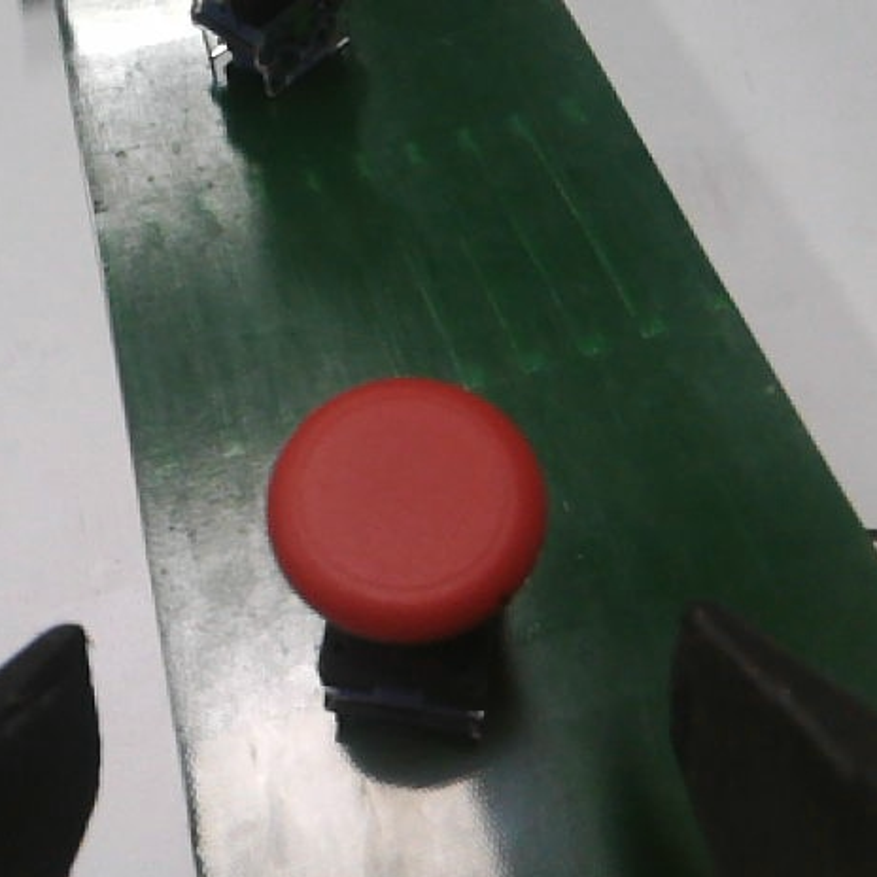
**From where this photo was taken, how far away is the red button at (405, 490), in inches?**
5.1 inches

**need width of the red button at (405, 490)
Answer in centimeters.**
3.9 centimeters

